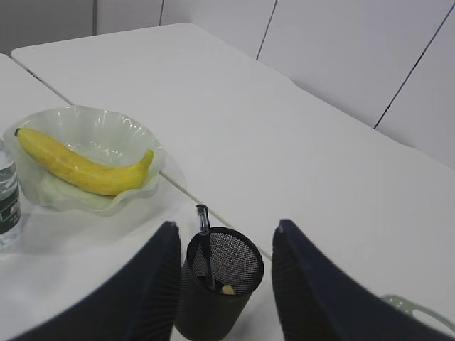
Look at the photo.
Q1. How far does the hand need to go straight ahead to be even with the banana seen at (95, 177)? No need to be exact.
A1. 34 centimeters

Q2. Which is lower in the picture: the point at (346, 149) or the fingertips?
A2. the fingertips

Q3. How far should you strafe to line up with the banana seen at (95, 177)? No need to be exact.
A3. left 18 centimeters

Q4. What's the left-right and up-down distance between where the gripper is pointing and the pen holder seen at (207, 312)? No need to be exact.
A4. left 2 centimeters, then down 21 centimeters

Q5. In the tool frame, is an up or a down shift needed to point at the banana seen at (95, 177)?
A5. down

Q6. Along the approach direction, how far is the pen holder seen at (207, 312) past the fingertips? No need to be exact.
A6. 16 centimeters

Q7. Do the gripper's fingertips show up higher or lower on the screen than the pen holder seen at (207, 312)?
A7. higher

